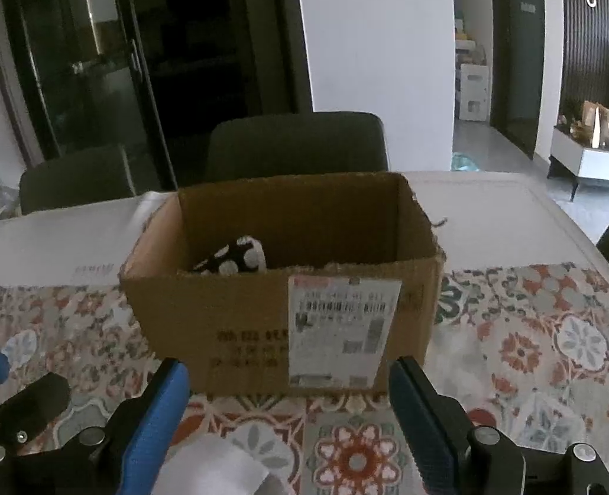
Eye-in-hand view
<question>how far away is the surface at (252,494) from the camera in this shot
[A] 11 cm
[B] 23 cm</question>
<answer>[B]</answer>
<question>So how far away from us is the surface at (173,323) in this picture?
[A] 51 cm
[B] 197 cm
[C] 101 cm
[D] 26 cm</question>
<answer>[D]</answer>
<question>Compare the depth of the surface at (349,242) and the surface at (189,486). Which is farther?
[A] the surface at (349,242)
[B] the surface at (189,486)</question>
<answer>[A]</answer>
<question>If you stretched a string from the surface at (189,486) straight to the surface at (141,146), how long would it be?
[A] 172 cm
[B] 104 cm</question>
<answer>[A]</answer>
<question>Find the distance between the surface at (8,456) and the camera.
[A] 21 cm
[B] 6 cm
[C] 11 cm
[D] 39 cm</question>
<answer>[B]</answer>
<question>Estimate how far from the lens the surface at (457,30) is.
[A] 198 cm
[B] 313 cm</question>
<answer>[B]</answer>
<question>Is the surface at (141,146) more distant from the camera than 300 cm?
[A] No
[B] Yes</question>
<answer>[A]</answer>
